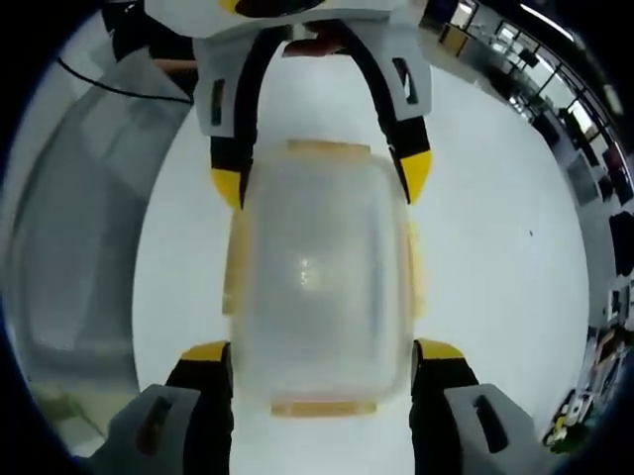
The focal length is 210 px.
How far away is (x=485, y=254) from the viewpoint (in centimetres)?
20.9

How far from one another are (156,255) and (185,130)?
18.7 centimetres

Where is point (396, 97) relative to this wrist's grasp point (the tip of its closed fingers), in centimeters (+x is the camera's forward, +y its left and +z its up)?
(-5.7, -2.2, 12.0)

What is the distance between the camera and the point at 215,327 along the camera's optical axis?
0.545 ft

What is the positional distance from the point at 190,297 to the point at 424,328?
0.232 meters

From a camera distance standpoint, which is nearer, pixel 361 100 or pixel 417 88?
pixel 417 88

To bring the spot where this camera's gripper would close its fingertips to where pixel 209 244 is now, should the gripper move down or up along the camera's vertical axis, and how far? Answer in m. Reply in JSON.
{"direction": "up", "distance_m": 0.054}

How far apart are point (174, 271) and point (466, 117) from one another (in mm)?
549

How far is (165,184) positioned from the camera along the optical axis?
0.660 ft

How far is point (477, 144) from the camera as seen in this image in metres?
0.272

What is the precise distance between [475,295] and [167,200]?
38.0 cm

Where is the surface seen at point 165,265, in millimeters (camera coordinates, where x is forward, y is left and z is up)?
(176, 161, -23)

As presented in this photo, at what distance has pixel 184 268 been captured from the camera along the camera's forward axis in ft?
0.583

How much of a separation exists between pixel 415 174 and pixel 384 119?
3.6 cm

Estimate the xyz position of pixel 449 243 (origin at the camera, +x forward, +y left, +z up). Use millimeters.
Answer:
(208, -148, 0)

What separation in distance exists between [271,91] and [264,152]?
0.137 meters

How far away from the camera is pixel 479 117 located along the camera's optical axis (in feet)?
1.019

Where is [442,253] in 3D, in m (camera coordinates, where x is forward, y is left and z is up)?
(0.204, -0.135, -0.011)

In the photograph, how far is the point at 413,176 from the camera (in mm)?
104

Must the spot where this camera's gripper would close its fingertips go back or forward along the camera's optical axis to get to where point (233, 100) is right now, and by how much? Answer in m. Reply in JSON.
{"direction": "back", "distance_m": 0.054}

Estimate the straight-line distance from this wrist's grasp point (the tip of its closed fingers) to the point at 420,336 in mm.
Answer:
108

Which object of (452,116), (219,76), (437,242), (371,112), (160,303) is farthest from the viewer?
(452,116)

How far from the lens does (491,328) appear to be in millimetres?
183

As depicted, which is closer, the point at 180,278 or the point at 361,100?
the point at 180,278

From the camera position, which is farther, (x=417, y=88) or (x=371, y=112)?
(x=371, y=112)

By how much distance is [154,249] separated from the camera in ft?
0.586

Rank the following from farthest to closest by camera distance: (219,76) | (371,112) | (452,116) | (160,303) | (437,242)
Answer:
(452,116) > (371,112) > (437,242) > (160,303) > (219,76)
